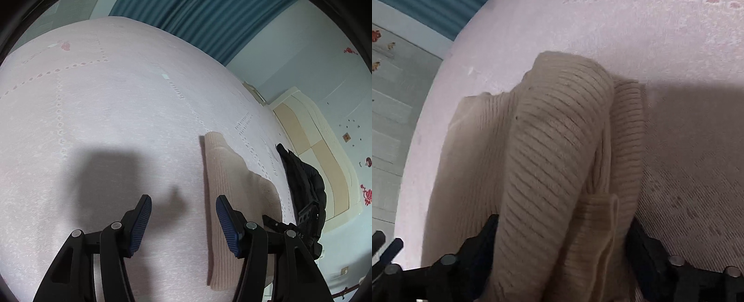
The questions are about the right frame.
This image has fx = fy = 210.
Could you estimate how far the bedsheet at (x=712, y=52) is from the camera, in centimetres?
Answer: 9.0cm
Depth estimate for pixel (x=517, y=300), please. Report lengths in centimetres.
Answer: 7.0cm
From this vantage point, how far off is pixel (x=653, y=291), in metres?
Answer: 0.057m
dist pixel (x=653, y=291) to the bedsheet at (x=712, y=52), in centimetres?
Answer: 12.8cm
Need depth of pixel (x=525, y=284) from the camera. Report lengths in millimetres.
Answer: 72mm
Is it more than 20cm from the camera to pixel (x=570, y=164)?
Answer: no
